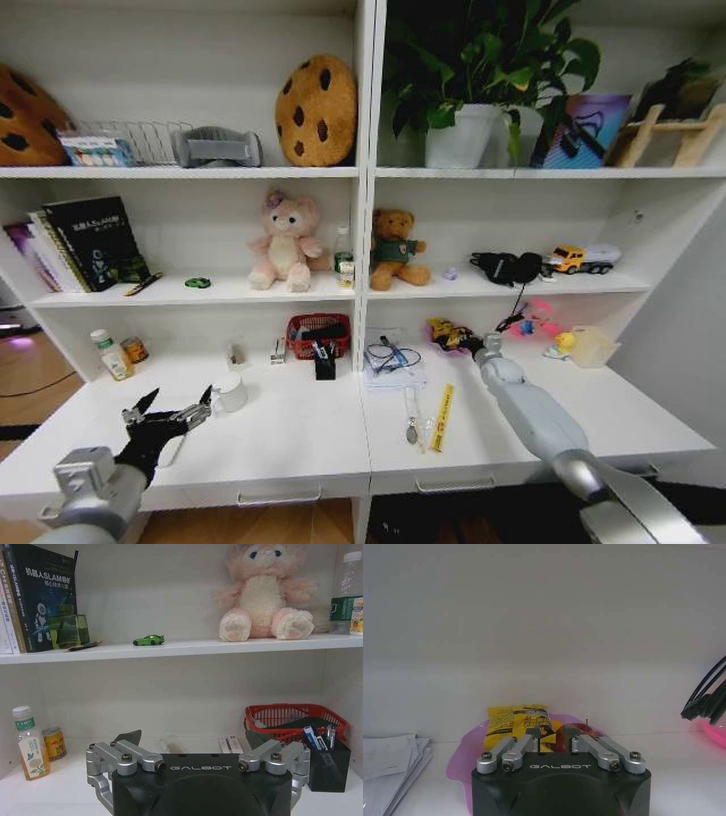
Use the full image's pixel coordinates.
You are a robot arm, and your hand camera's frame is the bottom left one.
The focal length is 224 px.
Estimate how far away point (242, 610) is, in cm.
52.3
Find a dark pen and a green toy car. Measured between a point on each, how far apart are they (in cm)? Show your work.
Dark pen: pixel (84, 646), depth ~ 57.0 cm
Green toy car: pixel (149, 640), depth ~ 54.3 cm
Difference across the image ~ 17.0 cm
Depth difference = 57.0 - 54.3 = 2.7 cm
Straight-line distance = sqrt(difference across the image**2 + depth difference**2) = sqrt(17.0**2 + 2.7**2) = 17.2 cm
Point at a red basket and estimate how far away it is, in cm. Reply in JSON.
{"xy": [295, 717], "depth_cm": 73.2}
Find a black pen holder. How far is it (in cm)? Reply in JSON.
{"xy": [326, 764], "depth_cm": 49.4}
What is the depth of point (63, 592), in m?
0.645
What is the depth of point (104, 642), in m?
0.729
